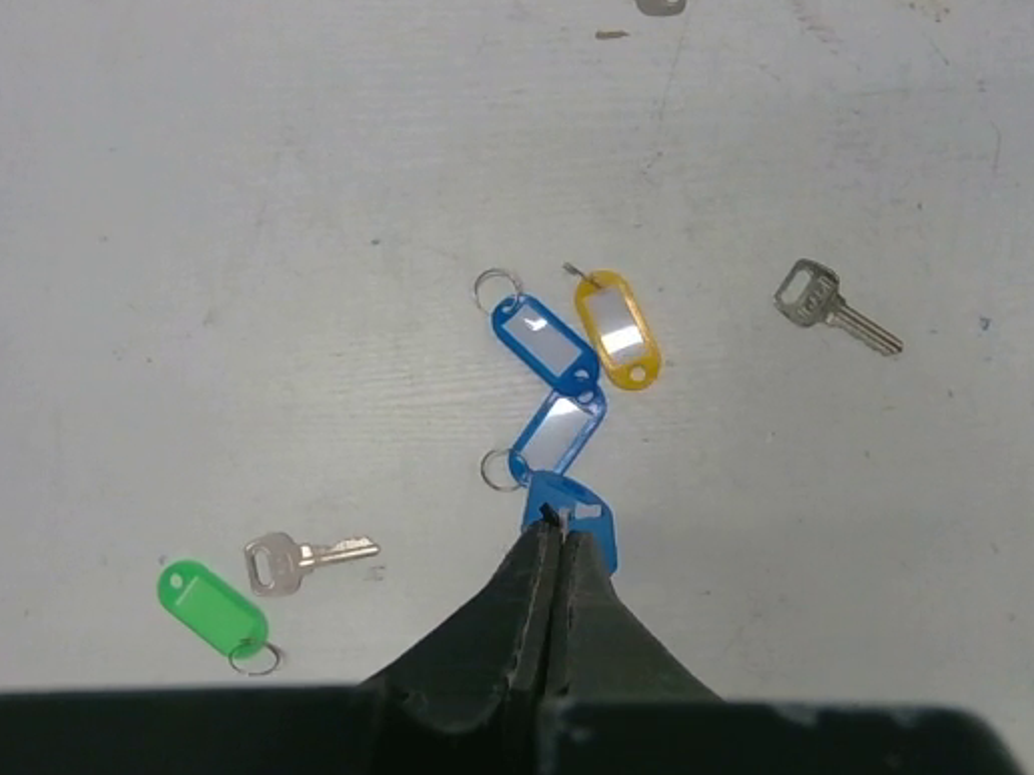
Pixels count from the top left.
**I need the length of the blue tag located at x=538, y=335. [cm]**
4.8

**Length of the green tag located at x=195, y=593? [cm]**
5.0

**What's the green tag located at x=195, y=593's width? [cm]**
2.2

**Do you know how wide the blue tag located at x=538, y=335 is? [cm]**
2.1

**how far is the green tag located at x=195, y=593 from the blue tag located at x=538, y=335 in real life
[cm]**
16.9

